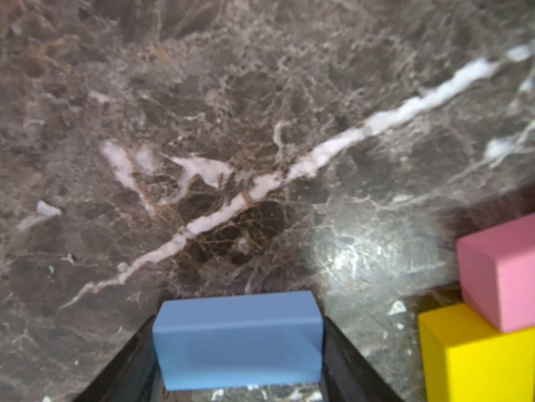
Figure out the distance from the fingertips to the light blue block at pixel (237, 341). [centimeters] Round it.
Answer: 2 centimeters.
